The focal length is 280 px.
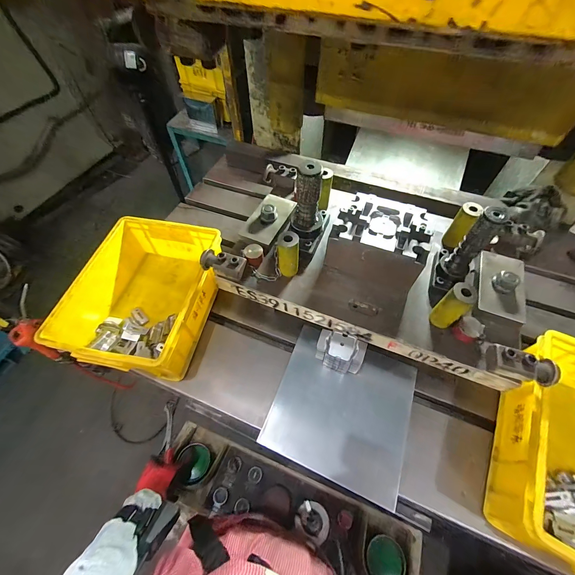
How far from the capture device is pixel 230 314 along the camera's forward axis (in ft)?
2.23

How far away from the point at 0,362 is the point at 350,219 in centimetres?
217.3

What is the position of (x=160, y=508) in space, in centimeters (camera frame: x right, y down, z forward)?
(-20.5, 35.6, 44.9)

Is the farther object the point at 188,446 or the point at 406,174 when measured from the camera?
the point at 406,174

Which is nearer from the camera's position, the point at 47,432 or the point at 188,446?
the point at 188,446

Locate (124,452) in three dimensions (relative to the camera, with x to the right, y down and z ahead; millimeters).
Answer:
(-910, 921, 1560)

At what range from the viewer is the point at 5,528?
50.55 inches

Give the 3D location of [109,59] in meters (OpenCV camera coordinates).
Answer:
(-0.862, -1.107, 1.355)

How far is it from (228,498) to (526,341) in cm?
70.0

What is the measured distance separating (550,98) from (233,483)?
76.4 centimetres

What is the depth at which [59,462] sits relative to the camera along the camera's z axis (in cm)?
145.7

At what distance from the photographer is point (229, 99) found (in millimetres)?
1117

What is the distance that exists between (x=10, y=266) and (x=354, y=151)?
2604 millimetres

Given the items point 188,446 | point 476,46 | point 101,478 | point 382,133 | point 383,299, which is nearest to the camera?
point 476,46

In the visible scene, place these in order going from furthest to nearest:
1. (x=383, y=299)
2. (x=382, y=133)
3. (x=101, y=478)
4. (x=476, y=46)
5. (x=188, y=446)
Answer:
(x=101, y=478)
(x=382, y=133)
(x=188, y=446)
(x=383, y=299)
(x=476, y=46)

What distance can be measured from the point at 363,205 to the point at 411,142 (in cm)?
82.4

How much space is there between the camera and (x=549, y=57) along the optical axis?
201 millimetres

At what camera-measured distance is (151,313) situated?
69.2cm

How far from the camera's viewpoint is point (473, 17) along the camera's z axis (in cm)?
10.0

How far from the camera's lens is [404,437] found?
1.760 ft

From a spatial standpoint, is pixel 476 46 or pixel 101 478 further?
pixel 101 478

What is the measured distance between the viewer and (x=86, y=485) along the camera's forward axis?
4.751 ft

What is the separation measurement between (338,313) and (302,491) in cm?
39.9
